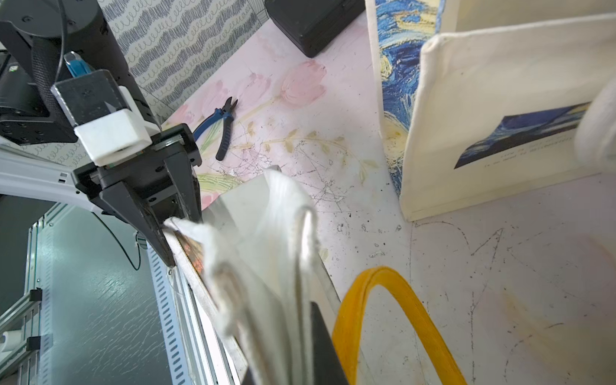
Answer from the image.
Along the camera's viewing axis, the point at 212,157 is 56.7cm out.
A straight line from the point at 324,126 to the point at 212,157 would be 27.4cm long.
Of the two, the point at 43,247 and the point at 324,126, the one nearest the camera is the point at 324,126.
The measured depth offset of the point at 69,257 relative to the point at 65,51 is 48.3cm.
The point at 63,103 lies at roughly 13.0cm from the camera.
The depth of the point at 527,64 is 13.8cm.
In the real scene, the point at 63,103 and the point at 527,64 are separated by 25.7cm, point to point.
